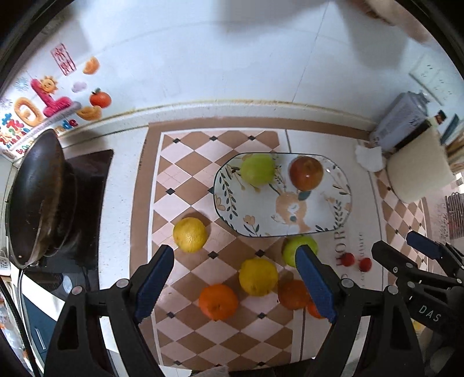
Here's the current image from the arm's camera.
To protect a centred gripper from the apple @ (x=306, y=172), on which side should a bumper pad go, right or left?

right

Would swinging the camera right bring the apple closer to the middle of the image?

yes

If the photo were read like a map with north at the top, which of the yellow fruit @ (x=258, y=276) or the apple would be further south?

the yellow fruit

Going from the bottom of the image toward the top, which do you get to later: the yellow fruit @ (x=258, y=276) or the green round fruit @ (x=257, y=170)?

the green round fruit

